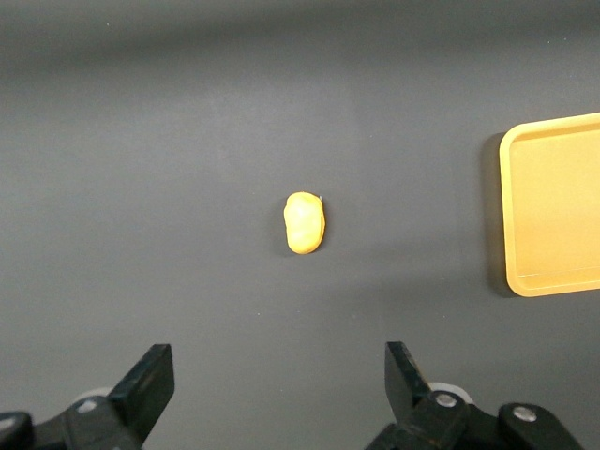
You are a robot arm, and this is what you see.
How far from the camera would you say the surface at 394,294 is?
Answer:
59.8 centimeters
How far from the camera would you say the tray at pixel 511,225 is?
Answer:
54.7 centimeters
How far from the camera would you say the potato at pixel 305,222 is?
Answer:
53.5 centimeters
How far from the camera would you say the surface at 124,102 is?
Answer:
56.8 centimeters
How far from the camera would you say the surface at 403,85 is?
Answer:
54.6 centimeters
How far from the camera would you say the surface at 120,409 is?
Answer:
11.2 centimeters
